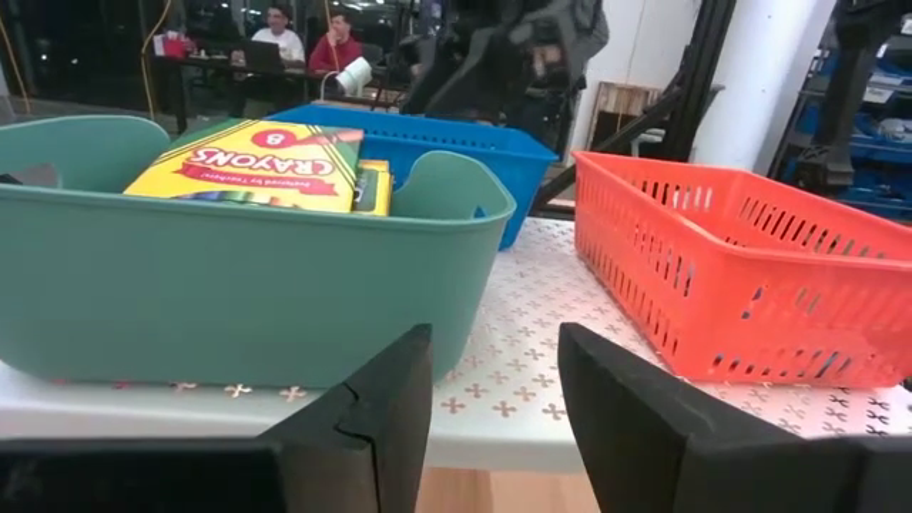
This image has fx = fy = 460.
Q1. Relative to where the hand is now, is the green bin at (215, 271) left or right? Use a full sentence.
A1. The lateral correction needed for the green bin at (215, 271) is to the left.

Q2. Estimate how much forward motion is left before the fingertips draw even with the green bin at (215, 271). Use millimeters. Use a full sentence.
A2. Along the tool axis, the green bin at (215, 271) sits beyond the tool tip by 25 millimeters.

